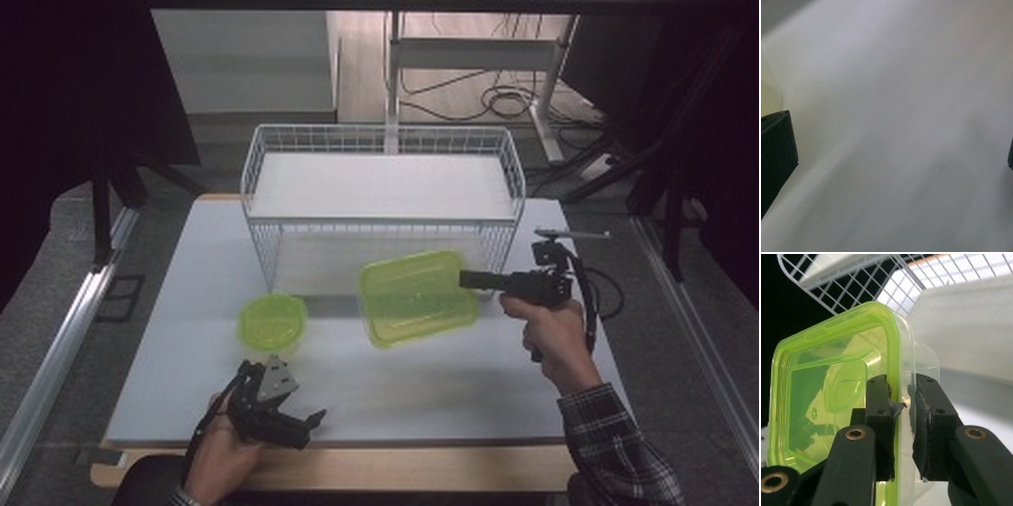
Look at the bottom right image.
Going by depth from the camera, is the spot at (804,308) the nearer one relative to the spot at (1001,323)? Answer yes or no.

No.

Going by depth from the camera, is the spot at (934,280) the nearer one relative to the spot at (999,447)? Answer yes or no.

No.

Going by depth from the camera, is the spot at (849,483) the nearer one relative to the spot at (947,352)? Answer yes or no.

Yes.

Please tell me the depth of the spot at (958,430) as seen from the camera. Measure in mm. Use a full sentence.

From the look of it, the spot at (958,430) is 74 mm from the camera.

